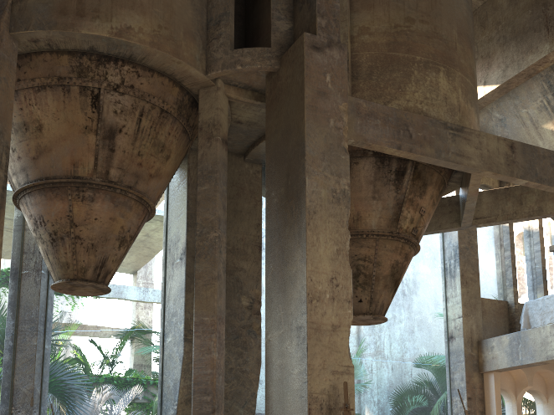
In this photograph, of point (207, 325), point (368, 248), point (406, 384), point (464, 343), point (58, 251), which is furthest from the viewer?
point (406, 384)

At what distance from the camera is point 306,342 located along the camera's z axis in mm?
8198

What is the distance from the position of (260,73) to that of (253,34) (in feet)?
9.68

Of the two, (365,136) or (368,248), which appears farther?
(368,248)

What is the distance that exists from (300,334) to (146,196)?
3375 mm

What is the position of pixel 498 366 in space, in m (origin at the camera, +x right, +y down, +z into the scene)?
(4.72, 3.37, 15.38)

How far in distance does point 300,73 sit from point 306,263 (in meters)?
2.49

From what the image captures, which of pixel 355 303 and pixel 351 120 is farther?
pixel 355 303

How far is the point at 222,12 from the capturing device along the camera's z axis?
10465mm

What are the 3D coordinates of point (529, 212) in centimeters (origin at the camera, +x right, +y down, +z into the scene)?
(459, 11, 1356)

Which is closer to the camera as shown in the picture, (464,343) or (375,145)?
(375,145)

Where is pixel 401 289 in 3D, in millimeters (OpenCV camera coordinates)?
(10244, 6695, 60366)

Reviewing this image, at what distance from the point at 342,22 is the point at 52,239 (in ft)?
17.3

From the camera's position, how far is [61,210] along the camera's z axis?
9882 mm

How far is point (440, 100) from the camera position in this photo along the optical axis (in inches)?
461

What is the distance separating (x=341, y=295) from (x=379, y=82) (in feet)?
13.7

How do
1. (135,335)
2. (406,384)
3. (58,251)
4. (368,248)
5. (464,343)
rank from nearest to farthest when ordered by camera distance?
(58,251)
(368,248)
(464,343)
(135,335)
(406,384)

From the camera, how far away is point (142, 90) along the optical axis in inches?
396

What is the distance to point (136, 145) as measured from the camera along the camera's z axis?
10130 mm

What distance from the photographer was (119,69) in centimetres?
986

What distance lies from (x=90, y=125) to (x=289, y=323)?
3.71m

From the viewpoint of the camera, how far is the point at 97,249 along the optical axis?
10019 mm

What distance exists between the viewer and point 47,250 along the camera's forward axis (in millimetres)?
10067
